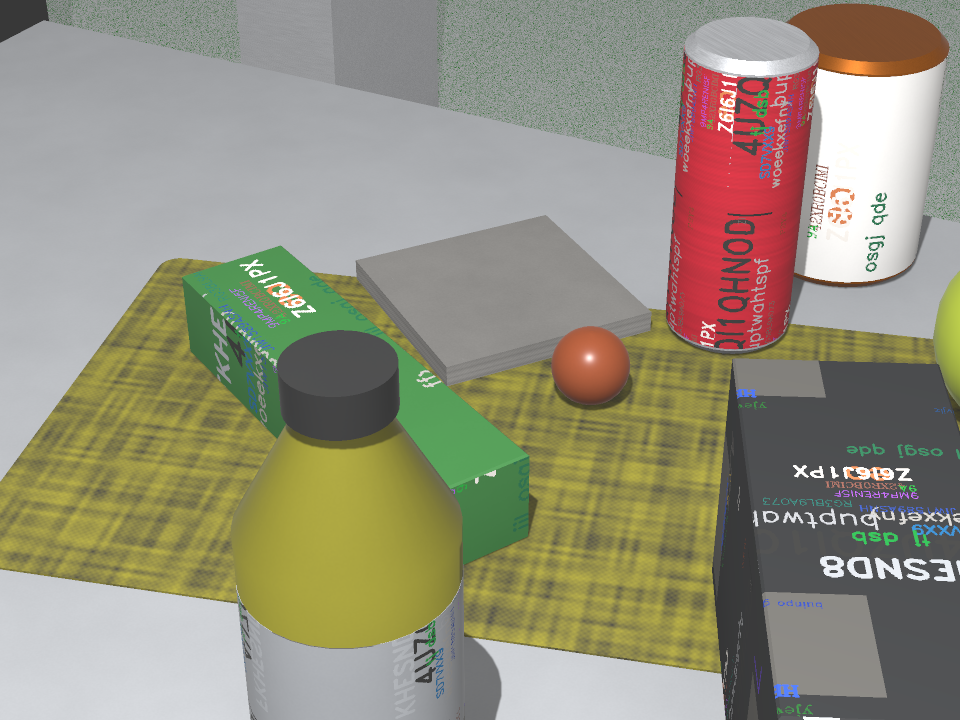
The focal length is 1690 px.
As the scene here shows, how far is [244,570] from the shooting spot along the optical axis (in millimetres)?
431

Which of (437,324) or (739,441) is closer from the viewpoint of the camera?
(739,441)

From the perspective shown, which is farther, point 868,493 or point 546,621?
point 546,621

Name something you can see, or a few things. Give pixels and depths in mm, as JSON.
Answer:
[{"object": "bottle", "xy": [348, 550], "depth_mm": 418}, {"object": "ball", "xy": [590, 365], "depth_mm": 668}]

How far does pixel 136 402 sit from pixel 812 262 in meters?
0.306

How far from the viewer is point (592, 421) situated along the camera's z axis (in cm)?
67.9

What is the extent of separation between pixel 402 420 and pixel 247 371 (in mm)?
89

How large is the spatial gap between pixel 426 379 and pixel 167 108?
361 mm

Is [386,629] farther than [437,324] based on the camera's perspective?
No

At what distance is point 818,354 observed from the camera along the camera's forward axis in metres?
0.720

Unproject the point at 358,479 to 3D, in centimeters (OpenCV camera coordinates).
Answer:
(-3.0, 3.0, 41.7)

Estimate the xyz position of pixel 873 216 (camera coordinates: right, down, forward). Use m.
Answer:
(0.174, -0.063, 0.744)

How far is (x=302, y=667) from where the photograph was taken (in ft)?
1.424

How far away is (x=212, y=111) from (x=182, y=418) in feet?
0.964

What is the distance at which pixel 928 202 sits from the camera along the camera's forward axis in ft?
8.105

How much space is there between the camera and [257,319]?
2.204ft

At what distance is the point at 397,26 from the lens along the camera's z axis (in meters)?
2.526

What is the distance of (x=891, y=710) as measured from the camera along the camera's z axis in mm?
418
